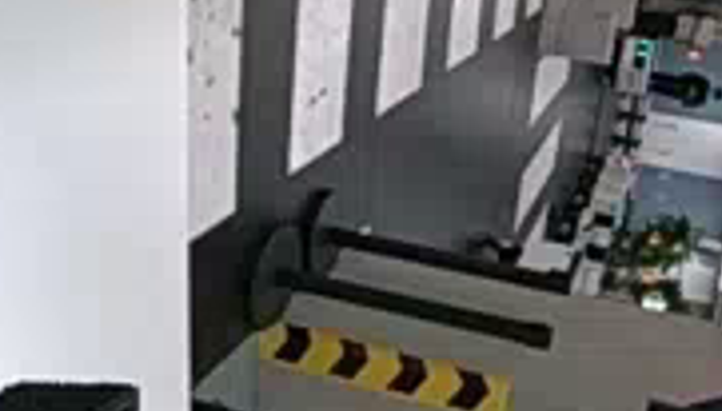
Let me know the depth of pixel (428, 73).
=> 3.93 m
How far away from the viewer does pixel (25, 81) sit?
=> 0.51 m
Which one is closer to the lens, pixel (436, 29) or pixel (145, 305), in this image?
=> Pixel (145, 305)
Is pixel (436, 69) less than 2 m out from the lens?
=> No
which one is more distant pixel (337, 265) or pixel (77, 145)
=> Pixel (337, 265)
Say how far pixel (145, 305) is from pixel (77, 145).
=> 0.16 m
